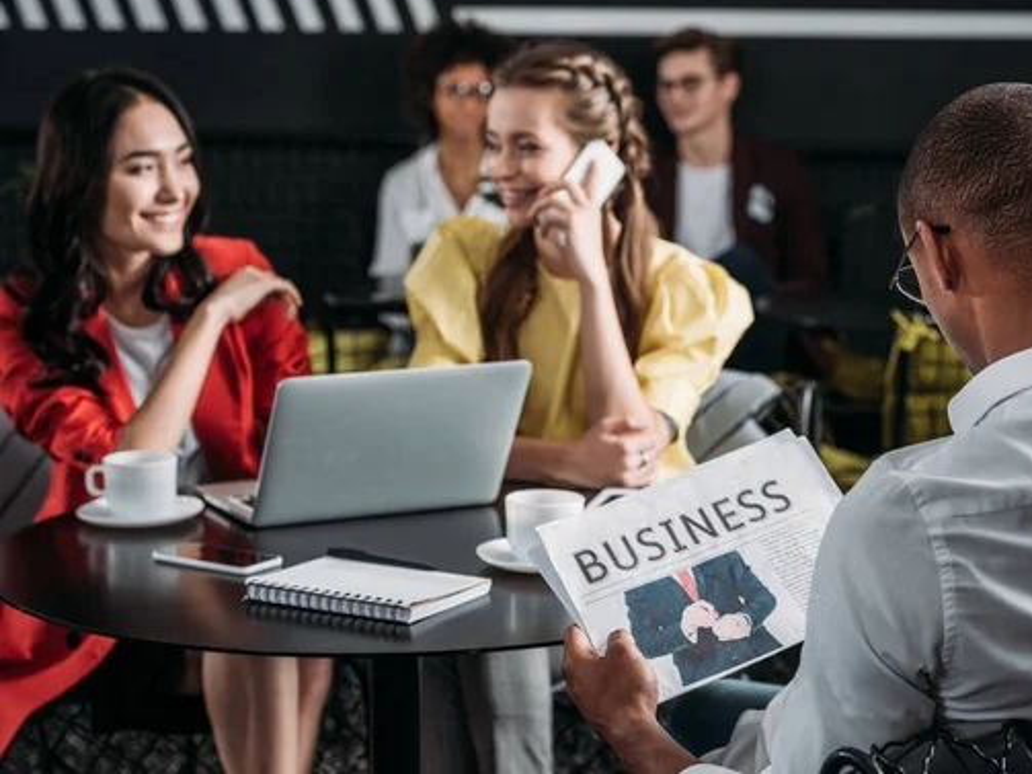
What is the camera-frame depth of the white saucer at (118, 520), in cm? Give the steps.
Opposite edges: (75, 515), (204, 510)
Real size across the view ≈ 17.1 cm
Apparent size = √((204 − 75)² + (515 − 510)²) = 129 px
Focal length ≈ 1760 px
Distance = focal length × real size ÷ apparent size = 1760 × 17.1 ÷ 129 = 233.3 cm
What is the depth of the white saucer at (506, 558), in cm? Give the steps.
Opposite edges: (475, 548), (538, 573)
Real size across the view ≈ 8.2 cm
Apparent size = √((538 − 475)² + (573 − 548)²) = 68 px
Distance = focal length × real size ÷ apparent size = 1760 × 8.2 ÷ 68 = 212.2 cm
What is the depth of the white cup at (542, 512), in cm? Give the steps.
Opposite edges: (504, 505), (585, 505)
Real size across the view ≈ 9.9 cm
Apparent size = 585 − 504 = 81 px
Distance = focal length × real size ÷ apparent size = 1760 × 9.9 ÷ 81 = 215.1 cm
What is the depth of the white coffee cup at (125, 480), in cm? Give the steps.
Opposite edges: (85, 484), (177, 484)
Real size across the view ≈ 12.0 cm
Apparent size = 177 − 85 = 92 px
Distance = focal length × real size ÷ apparent size = 1760 × 12.0 ÷ 92 = 229.6 cm
